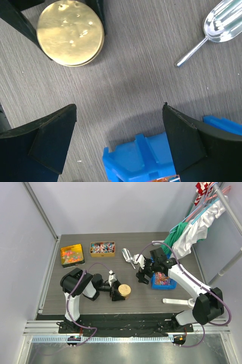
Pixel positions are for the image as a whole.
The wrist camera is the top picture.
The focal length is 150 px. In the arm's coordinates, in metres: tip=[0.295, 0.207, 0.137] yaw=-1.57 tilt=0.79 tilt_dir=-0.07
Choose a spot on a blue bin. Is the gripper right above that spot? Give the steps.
Blue bin: at (143, 159)
Where the gripper would land: (115, 95)
Error right in the image ≈ 0.035 m
Error up in the image ≈ -0.075 m
Image right, in the arm's axes = (cos(yaw), sin(yaw)) = (cos(-1.57), sin(-1.57)) = (0.001, -1.000)
Image up, in the arm's axes = (-sin(yaw), cos(yaw)) = (1.000, 0.001)
Move = error right × image right + error up × image up = 0.035 × (0.001, -1.000) + (-0.075) × (1.000, 0.001) = (-0.075, -0.035) m
Goal = tip + move = (0.295, 0.207) + (-0.075, -0.035) = (0.220, 0.172) m
Distance to move = √((-0.075)² + (-0.035)²) = 0.083 m
Lined up (within 0.02 m)? 0.083 ≥ 0.02, so no
